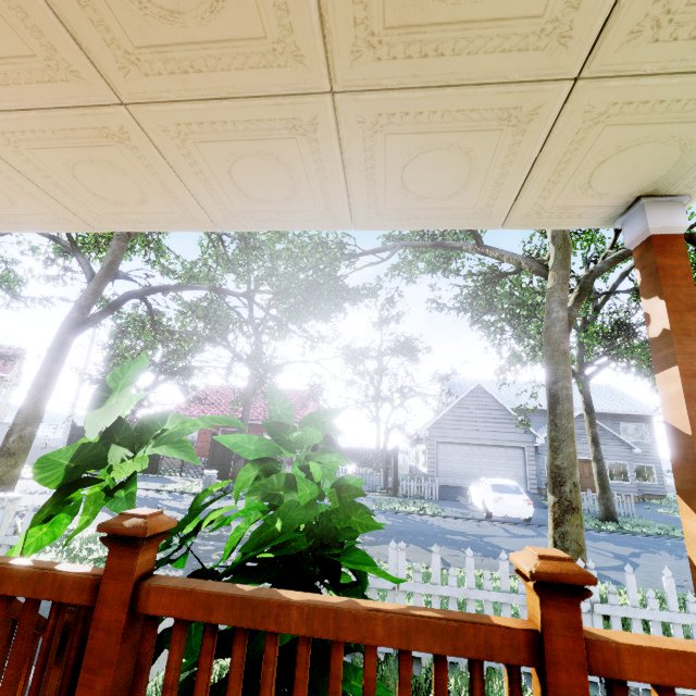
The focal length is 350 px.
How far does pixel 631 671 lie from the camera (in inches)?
29.9

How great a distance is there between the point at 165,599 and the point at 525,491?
2256cm

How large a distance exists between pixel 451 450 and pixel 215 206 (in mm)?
20719

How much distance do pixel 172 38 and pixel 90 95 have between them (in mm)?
566

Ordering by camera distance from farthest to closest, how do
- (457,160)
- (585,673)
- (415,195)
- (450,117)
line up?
(415,195)
(457,160)
(450,117)
(585,673)

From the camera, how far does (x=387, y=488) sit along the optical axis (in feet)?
60.7

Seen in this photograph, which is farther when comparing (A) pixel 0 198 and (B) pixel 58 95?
(A) pixel 0 198

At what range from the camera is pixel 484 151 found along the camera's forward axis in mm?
1766

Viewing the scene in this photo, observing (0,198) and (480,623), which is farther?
(0,198)

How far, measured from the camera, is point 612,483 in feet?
76.8

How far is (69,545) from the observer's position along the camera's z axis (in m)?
6.93

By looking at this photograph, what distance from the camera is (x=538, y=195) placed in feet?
6.64

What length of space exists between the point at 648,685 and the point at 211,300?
17.3 m

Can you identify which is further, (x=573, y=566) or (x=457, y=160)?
(x=457, y=160)

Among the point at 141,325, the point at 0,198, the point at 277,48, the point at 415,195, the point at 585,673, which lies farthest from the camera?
the point at 141,325

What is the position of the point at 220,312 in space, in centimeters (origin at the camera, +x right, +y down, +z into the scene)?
(-592, -164, 1612)

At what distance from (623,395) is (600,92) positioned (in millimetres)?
36842

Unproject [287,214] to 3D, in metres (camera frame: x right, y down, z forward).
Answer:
(-0.41, -0.90, 2.35)

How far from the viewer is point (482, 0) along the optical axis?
1185mm

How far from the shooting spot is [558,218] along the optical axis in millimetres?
2203

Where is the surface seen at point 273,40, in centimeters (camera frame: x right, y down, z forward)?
(-29, -119, 135)

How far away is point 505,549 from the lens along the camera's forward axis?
949 cm

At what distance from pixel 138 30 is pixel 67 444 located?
86.5ft
